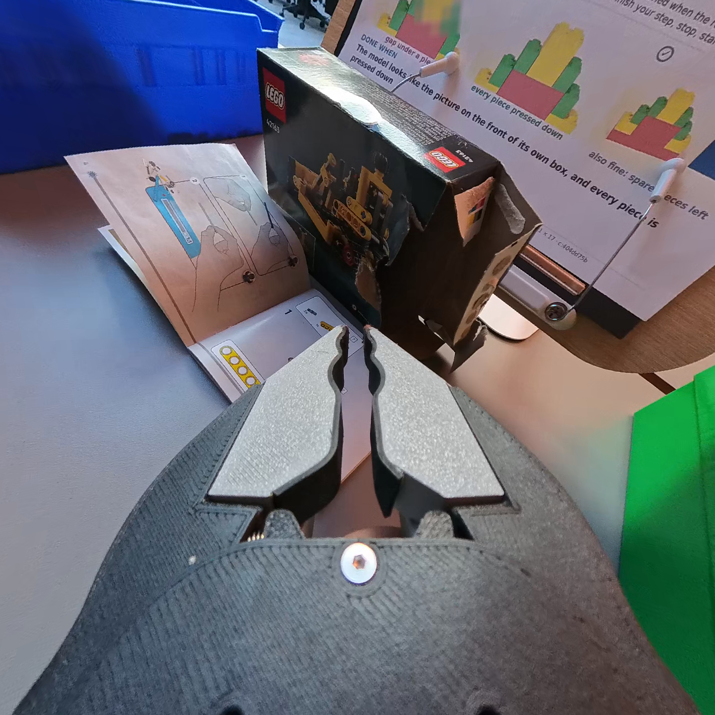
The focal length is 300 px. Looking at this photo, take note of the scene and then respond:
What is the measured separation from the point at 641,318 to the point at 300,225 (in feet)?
0.749

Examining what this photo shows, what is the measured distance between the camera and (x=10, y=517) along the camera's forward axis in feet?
0.404

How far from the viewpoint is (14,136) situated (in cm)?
21.8

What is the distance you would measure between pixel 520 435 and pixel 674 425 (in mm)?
102

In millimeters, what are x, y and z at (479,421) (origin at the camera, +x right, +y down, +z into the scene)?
(34, 18, 83)

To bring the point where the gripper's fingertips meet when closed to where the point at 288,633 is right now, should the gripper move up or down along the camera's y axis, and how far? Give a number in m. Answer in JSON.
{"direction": "down", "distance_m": 0.053}

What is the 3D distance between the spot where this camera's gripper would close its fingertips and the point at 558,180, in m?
0.159

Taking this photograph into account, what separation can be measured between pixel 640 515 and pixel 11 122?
1.622 feet

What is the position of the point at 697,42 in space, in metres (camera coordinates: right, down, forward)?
(0.169, -0.157, 0.149)

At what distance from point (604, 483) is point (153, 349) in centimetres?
30.8

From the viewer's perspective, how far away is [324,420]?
0.083 metres

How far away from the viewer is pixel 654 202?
15.8 cm

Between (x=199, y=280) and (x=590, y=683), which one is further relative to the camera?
(x=199, y=280)

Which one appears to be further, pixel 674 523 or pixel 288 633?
pixel 674 523

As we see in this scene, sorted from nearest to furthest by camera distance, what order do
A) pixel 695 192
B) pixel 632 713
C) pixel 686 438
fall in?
pixel 632 713, pixel 695 192, pixel 686 438

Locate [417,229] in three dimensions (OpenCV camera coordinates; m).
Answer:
(0.029, -0.062, 0.146)

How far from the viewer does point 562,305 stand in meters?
0.181

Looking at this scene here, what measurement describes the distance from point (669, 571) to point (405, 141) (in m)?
0.244

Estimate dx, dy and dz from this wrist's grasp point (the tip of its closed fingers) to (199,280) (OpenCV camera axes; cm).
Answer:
(-9.4, -3.2, 2.6)

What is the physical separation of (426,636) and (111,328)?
0.712ft

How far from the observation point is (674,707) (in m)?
0.040

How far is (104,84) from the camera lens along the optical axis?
233mm

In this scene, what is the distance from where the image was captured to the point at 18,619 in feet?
0.356

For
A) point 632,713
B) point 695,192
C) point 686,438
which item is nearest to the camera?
point 632,713

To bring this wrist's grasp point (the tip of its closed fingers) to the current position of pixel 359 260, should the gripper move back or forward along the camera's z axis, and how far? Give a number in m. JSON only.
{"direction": "forward", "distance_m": 0.043}

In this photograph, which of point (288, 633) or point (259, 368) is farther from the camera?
point (259, 368)

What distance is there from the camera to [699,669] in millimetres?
116
